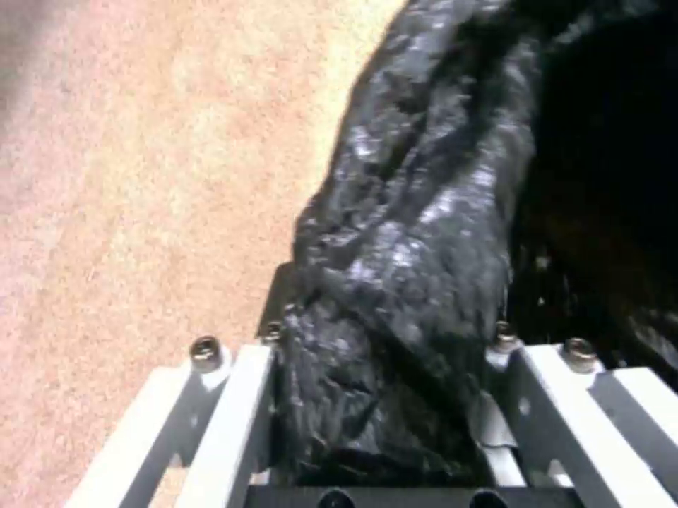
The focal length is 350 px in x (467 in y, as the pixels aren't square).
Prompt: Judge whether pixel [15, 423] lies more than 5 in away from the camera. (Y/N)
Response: Y.

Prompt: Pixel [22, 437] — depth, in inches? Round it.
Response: 12 in.

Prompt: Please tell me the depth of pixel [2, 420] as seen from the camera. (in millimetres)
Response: 298 mm.

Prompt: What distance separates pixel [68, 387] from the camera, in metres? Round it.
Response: 0.32 m.

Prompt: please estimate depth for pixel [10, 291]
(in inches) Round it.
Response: 13 in.

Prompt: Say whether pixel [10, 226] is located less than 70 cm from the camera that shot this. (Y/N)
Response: Y.

